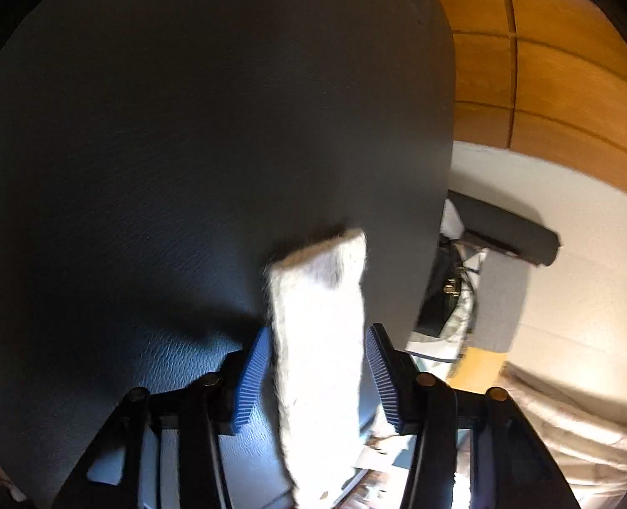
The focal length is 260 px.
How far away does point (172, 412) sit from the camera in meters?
0.062

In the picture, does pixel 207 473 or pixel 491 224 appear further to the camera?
pixel 491 224

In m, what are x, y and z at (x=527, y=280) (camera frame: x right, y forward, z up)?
(0.814, 0.719, -0.089)

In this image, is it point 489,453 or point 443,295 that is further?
point 443,295

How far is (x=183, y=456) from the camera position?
42 mm

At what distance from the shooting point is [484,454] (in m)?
0.044

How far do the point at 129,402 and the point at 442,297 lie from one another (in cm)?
74.6

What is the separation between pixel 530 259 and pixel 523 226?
0.436 ft

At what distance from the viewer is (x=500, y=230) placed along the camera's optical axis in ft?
2.547

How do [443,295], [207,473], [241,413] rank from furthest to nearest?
[443,295] > [241,413] > [207,473]

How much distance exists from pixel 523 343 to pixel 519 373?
14.0 cm

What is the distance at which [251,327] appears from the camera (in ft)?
0.401

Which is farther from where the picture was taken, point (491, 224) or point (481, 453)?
point (491, 224)

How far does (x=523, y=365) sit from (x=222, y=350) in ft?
4.144

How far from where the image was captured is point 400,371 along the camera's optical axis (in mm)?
82

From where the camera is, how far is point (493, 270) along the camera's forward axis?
2.463ft

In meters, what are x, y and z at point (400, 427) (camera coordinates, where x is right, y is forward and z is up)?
(0.026, 0.060, -0.051)

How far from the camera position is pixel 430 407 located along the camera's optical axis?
0.058 metres

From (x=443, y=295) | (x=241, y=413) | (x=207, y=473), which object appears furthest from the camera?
(x=443, y=295)

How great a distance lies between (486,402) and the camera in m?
0.060

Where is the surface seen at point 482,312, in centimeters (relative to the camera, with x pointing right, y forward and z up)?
(60.0, 75.2, -19.9)

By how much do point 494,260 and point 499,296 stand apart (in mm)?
131

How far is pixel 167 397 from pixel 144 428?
1.7 centimetres
